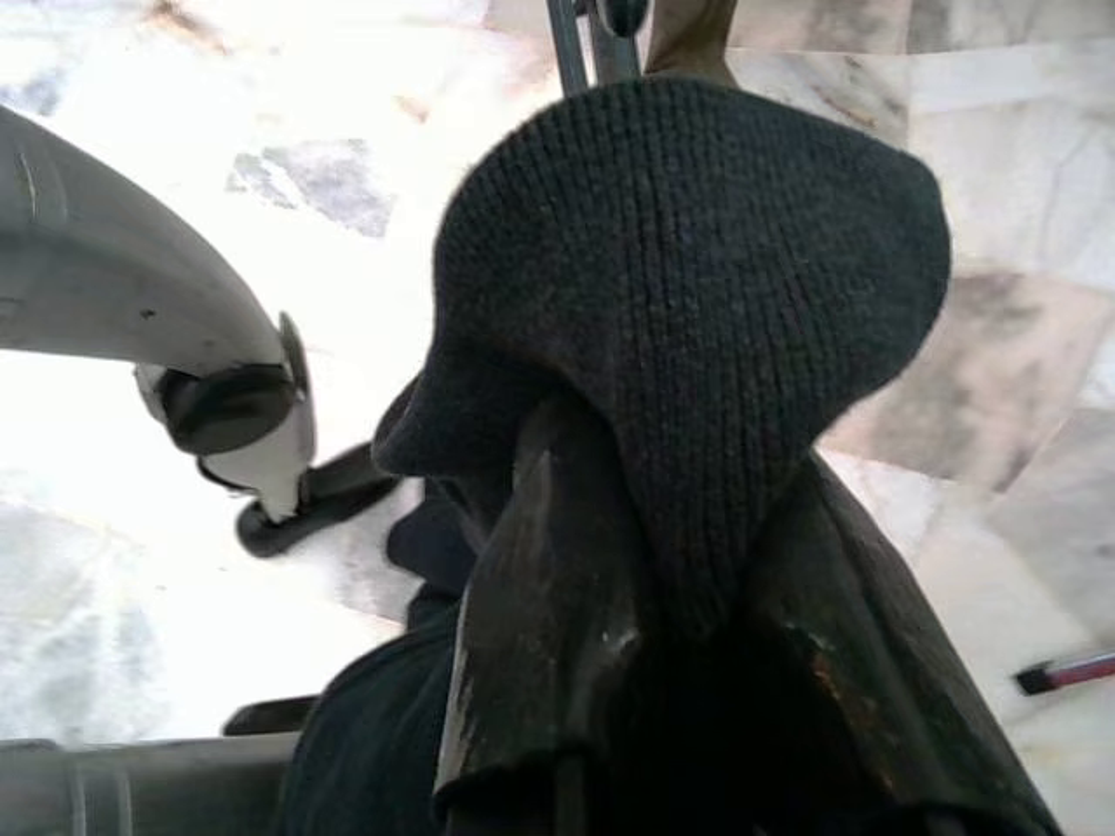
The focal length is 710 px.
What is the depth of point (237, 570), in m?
0.71
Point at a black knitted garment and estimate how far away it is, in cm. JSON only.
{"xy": [694, 253], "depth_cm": 6.0}
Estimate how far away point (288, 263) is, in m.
0.85
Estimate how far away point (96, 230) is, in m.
0.28
